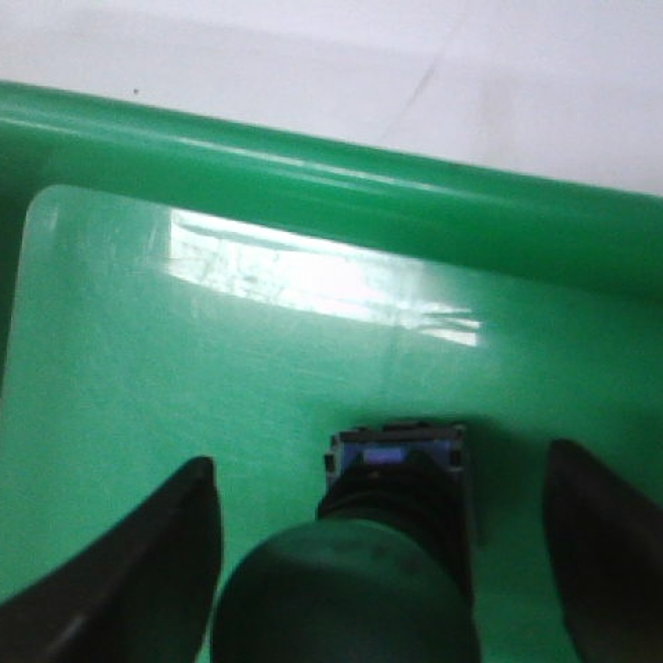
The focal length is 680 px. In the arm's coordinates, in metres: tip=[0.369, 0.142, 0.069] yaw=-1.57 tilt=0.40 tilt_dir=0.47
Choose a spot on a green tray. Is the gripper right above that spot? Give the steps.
Green tray: pixel (232, 293)
Spot straight below the gripper: (391, 502)
Offset right in the picture ≈ -0.050 m
Offset up in the picture ≈ 0.039 m
Picture right, in the arm's axes = (cos(yaw), sin(yaw)) = (cos(-1.57), sin(-1.57)) = (0.001, -1.000)
Picture up, in the arm's axes = (-sin(yaw), cos(yaw)) = (1.000, 0.001)
Move = offset right × picture right + offset up × picture up = -0.050 × (0.001, -1.000) + 0.039 × (1.000, 0.001) = (0.039, 0.050) m
Target = tip + move = (0.369, 0.142) + (0.039, 0.050) = (0.408, 0.192) m
Length of the move = √(0.039² + 0.050²) = 0.063 m
Lined up (within 0.02 m)? 0.063 ≥ 0.02, so no
